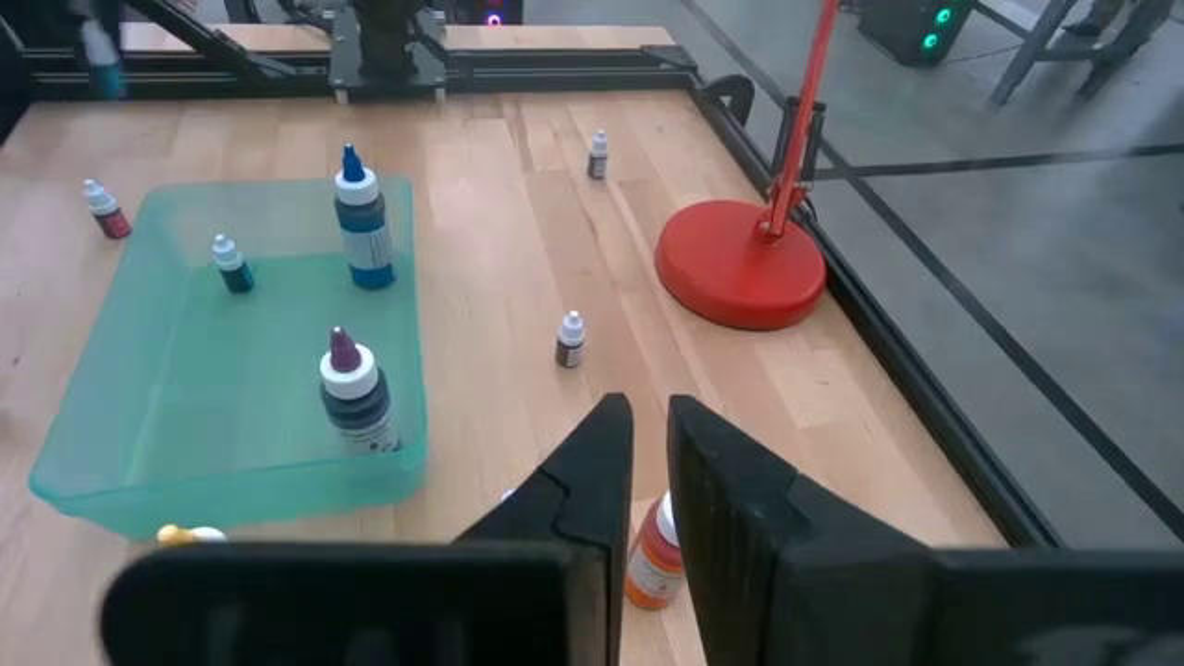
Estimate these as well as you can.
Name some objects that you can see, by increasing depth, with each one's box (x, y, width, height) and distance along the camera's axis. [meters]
- orange bottle: [625, 492, 59, 118], 0.308 m
- dark purple bottle: [320, 327, 80, 126], 0.312 m
- teal plastic bin: [30, 178, 397, 360], 0.393 m
- blue bottle: [335, 144, 61, 145], 0.422 m
- small dropper bottle: [555, 311, 30, 57], 0.424 m
- small dropper bottle: [213, 235, 40, 59], 0.443 m
- small dropper bottle: [83, 179, 48, 60], 0.469 m
- red lamp: [655, 0, 183, 329], 0.504 m
- small dropper bottle: [586, 130, 23, 49], 0.612 m

